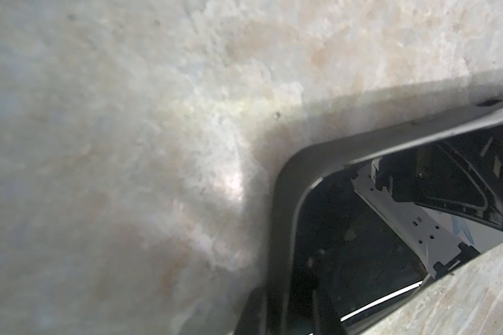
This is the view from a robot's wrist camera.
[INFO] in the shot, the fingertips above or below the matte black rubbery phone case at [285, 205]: below
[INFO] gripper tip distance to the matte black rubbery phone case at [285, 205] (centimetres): 3.4
